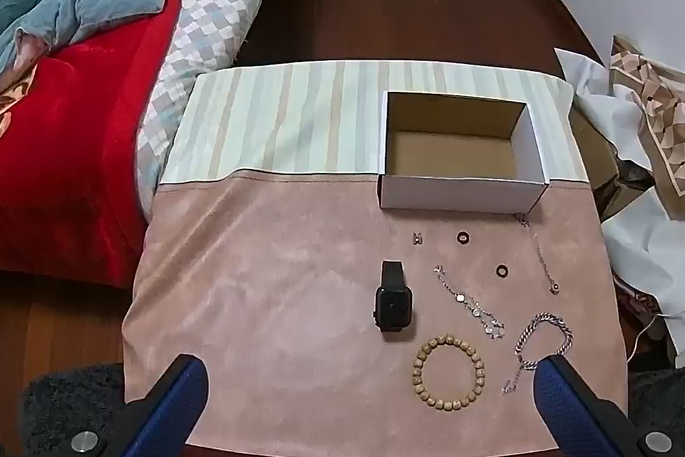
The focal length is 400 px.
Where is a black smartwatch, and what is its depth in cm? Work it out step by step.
Location: (392, 314)
Edge pixels: (392, 261), (392, 331)
Span in the image = 331 - 261 = 70 px
Real span ≈ 7.0 cm
Distance = focal length * real span / span in the image = 400 * 7.0 / 70 = 40.0 cm
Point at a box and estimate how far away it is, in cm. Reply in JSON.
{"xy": [449, 151], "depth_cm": 49.2}
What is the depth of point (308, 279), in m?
0.425
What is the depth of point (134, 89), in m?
0.480
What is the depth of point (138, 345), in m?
0.385
